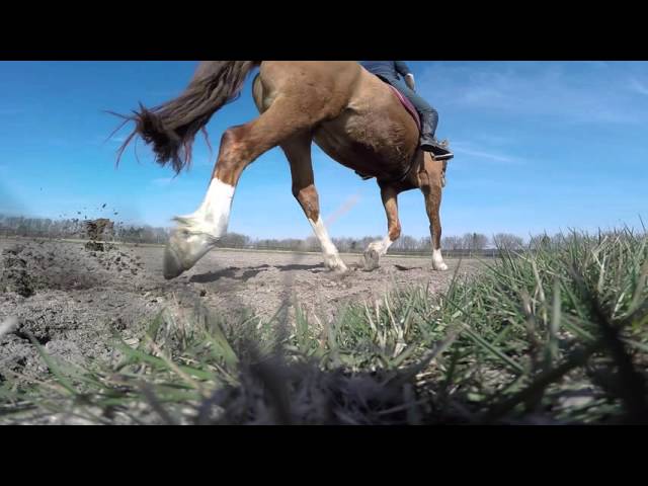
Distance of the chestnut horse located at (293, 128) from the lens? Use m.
Around 2.292 m.
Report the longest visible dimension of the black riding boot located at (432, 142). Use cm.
Around 32.6 cm.
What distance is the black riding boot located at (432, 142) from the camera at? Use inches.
Around 126.1 in.
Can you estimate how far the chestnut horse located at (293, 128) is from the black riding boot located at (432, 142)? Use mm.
Around 1307 mm.
